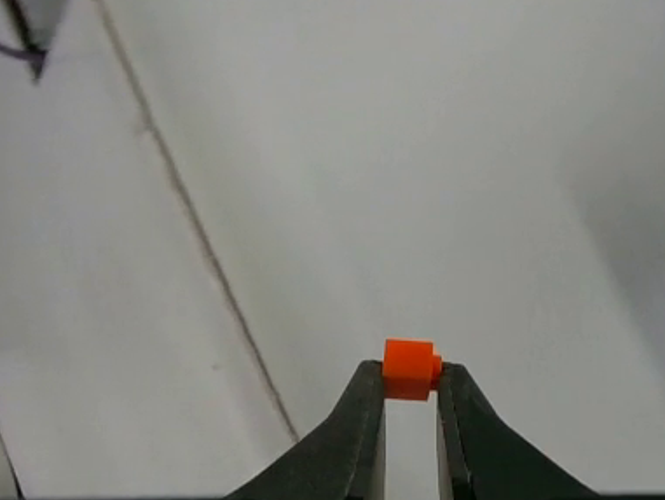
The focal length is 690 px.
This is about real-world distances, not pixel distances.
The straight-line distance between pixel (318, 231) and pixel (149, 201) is 174 millimeters.
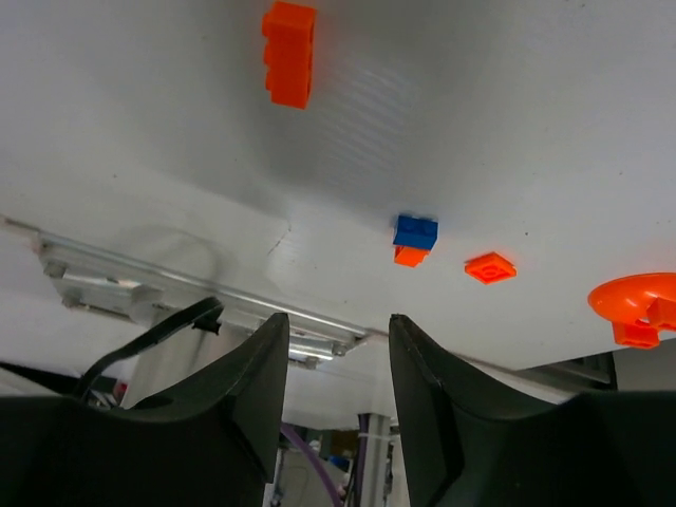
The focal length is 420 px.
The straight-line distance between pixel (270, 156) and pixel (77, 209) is 117 millimeters.
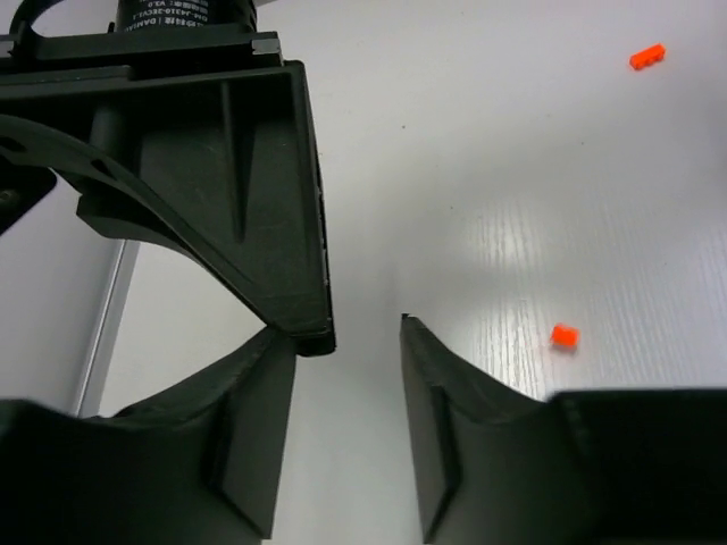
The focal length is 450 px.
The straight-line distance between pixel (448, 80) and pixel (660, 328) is 294 millimeters.
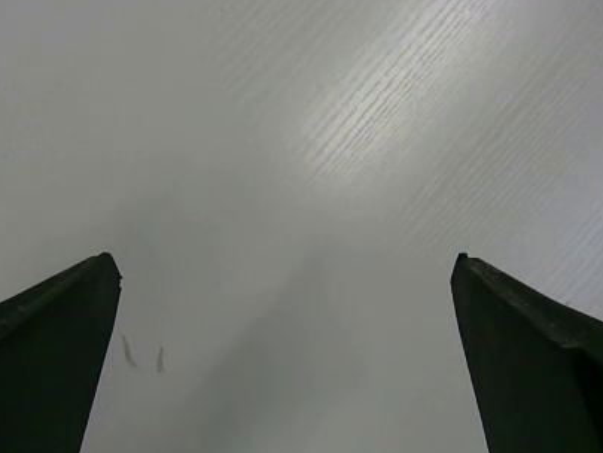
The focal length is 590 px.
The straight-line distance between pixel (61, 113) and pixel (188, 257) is 96 millimeters.
